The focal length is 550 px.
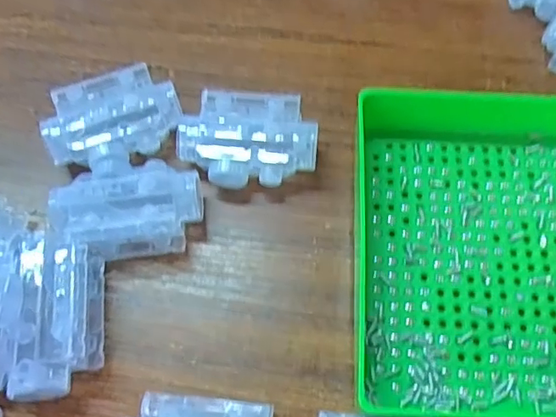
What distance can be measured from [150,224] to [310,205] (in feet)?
0.265

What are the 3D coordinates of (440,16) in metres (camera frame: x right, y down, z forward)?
(0.100, -0.117, 0.336)

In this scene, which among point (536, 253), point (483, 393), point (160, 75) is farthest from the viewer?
point (160, 75)

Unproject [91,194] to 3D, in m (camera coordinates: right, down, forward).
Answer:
(-0.087, -0.007, 0.258)

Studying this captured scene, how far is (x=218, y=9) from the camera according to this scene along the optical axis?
13.22 inches

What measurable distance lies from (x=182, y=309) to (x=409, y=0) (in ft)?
0.760

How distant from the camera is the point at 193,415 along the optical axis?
0.220 meters

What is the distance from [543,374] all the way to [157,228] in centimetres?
17.9

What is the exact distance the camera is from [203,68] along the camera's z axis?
0.320 meters

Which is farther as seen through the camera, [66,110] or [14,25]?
[14,25]

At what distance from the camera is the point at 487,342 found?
9.53 inches

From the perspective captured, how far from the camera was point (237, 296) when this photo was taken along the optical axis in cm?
26.5

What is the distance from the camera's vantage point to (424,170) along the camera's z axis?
0.913 feet

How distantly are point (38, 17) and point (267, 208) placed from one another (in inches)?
7.46

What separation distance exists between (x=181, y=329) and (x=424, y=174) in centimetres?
14.1

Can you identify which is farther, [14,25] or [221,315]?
[14,25]

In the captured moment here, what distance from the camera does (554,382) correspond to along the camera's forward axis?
234 millimetres

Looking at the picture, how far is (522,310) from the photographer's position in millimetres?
248

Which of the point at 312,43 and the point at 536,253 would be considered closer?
the point at 536,253

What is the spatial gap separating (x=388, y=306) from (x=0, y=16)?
0.285 metres

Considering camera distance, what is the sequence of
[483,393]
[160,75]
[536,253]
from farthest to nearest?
[160,75] > [536,253] > [483,393]

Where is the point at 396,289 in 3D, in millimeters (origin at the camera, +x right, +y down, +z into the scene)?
(54, 37, 253)

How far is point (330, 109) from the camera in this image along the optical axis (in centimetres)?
30.6
